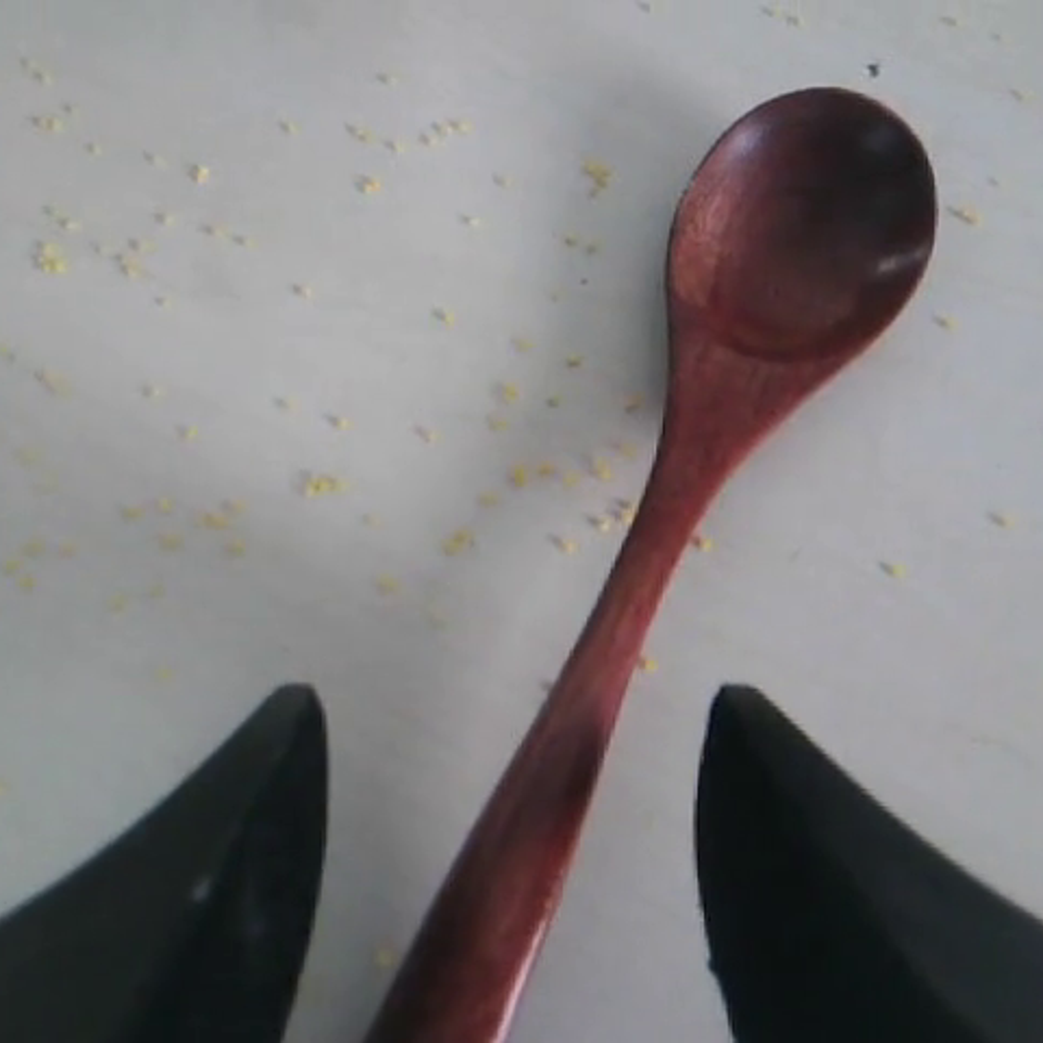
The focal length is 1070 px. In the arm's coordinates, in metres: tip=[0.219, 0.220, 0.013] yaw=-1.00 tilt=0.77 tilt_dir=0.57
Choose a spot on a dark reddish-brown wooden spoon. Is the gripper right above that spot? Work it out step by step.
Dark reddish-brown wooden spoon: pixel (800, 248)
Spot straight below the gripper: (516, 781)
Gap right in the image ≈ 0.044 m
Gap up in the image ≈ 0.086 m
Image right, in the arm's axes = (cos(yaw), sin(yaw)) = (cos(-1.00), sin(-1.00)) = (0.540, -0.841)
Image up, in the arm's axes = (-sin(yaw), cos(yaw)) = (0.841, 0.540)
Move = gap right × image right + gap up × image up = 0.044 × (0.540, -0.841) + 0.086 × (0.841, 0.540) = (0.096, 0.009) m
Target = tip + move = (0.219, 0.220) + (0.096, 0.009) = (0.315, 0.229) m
Distance to move = √(0.096² + 0.009²) = 0.096 m
Lined up (within 0.02 m)? 0.096 ≥ 0.02, so no
